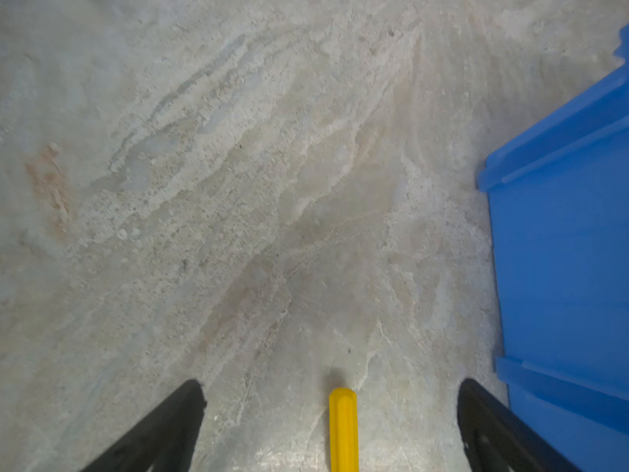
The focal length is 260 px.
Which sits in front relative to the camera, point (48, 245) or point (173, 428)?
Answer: point (173, 428)
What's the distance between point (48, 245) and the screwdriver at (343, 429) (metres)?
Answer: 0.202 metres
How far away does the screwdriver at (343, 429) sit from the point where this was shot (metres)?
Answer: 0.157 metres
